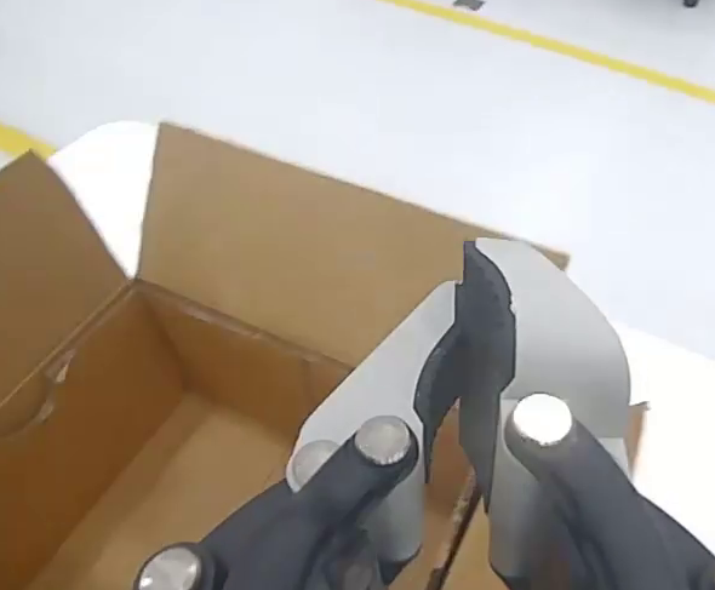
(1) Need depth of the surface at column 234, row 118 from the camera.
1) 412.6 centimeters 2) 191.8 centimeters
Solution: 2
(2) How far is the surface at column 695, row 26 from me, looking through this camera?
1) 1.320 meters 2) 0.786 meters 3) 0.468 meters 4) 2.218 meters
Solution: 4
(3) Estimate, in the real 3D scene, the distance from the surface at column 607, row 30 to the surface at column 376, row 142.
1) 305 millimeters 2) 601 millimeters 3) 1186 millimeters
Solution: 3
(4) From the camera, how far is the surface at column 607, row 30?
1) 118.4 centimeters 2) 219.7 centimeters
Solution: 2
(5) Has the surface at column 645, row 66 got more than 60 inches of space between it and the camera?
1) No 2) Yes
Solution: 2
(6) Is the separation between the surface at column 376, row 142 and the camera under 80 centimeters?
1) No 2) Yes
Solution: 1
